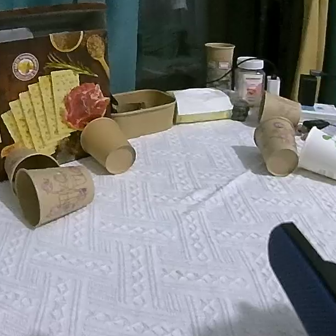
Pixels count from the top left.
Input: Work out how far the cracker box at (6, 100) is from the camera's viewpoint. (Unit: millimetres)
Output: 477 mm
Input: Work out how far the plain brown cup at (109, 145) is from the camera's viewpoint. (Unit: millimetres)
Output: 521 mm
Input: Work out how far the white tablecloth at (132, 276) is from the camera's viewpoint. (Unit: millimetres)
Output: 327 mm
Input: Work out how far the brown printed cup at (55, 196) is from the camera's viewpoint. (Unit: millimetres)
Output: 390 mm
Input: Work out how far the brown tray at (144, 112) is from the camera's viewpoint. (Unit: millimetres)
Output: 649 mm
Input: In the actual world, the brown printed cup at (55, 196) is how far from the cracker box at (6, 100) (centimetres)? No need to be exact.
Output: 18 cm
